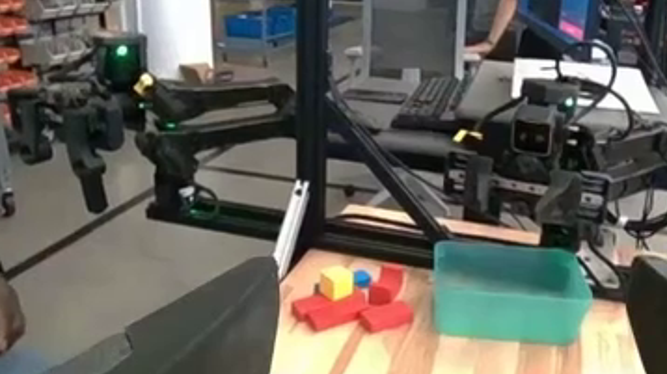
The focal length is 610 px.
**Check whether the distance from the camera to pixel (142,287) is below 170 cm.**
No

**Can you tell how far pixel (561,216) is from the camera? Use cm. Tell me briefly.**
Along the camera's viewing axis, pixel (561,216) is 60.8 cm out.

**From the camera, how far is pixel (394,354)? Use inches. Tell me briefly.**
Seen from the camera, pixel (394,354) lies at a depth of 26.7 in.

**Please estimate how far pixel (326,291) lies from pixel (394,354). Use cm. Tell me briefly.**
Between pixel (326,291) and pixel (394,354), the distance is 12.5 cm.

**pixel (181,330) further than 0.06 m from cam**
Yes

